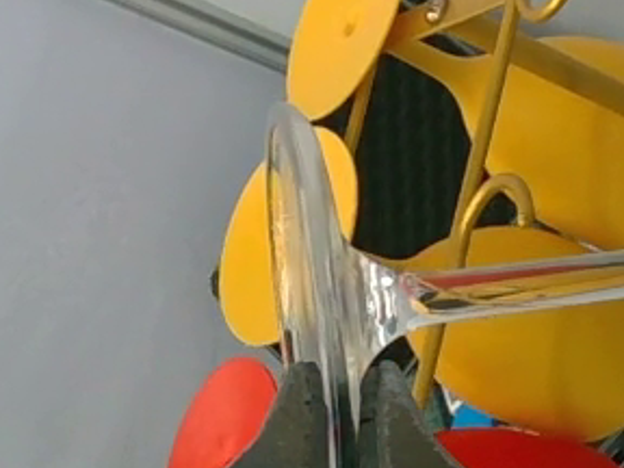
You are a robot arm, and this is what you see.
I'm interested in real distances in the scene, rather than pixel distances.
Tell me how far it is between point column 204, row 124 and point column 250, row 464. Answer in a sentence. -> The 3D distance between point column 204, row 124 and point column 250, row 464 comes to 33.9in.
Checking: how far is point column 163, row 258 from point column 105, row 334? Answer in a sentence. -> A string stretched from point column 163, row 258 to point column 105, row 334 would measure 3.6in.
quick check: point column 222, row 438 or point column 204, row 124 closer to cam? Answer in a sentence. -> Measured from the camera, the closer of point column 222, row 438 and point column 204, row 124 is point column 222, row 438.
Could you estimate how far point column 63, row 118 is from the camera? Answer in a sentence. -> Point column 63, row 118 appears at a camera distance of 35.1in.
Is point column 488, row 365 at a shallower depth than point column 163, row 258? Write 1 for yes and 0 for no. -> 1
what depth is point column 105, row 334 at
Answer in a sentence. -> From the viewpoint of this photo, point column 105, row 334 is 35.7in away.
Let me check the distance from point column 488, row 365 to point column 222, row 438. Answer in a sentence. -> The straight-line distance between point column 488, row 365 and point column 222, row 438 is 4.1in.
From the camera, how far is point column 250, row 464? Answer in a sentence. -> Point column 250, row 464 appears at a camera distance of 3.9in.
